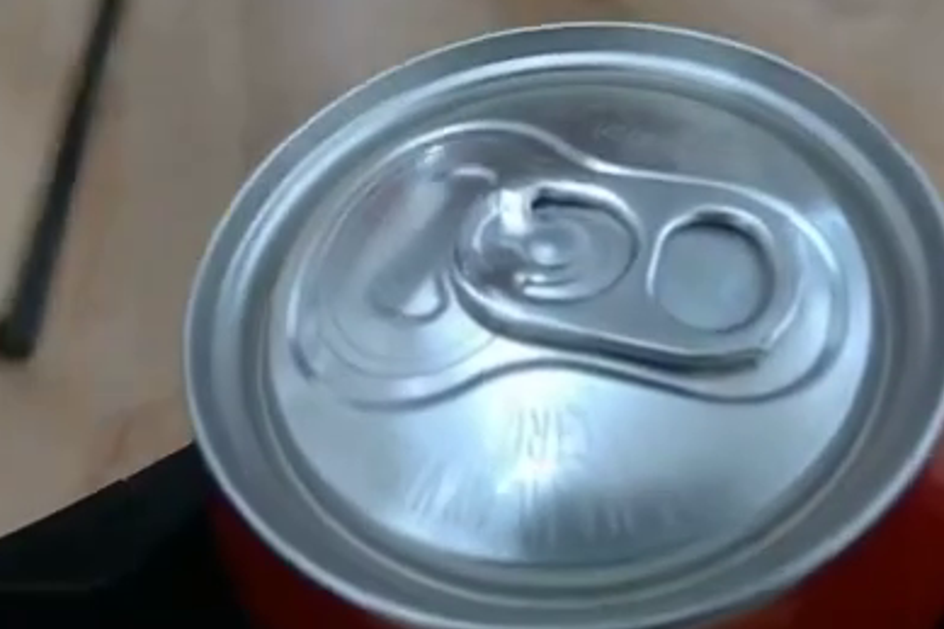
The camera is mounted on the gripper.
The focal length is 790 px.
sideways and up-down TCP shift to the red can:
0.5cm to the left; 2.3cm up
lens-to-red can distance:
6.5cm
